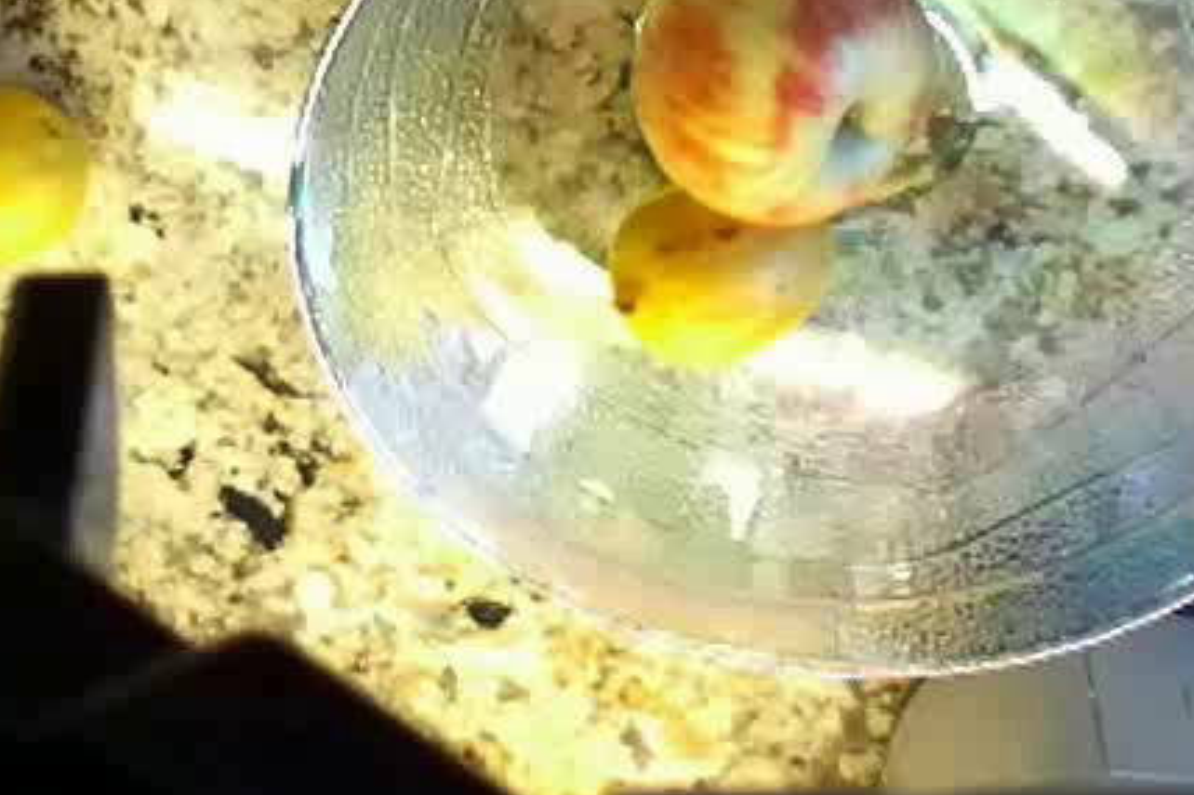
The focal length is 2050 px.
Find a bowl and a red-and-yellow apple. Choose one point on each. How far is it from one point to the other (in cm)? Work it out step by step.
Bowl: pixel (899, 500), depth ~ 65.6 cm
Red-and-yellow apple: pixel (799, 90), depth ~ 53.6 cm
Offset across the image ~ 14.0 cm
Depth offset = 65.6 - 53.6 = 12.0 cm
Distance = sqrt(offset across the image**2 + depth offset**2) = sqrt(14.0**2 + 12.0**2) = 18.4 cm
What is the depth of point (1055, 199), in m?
0.627
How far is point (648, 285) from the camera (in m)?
0.604
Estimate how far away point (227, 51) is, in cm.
66.5
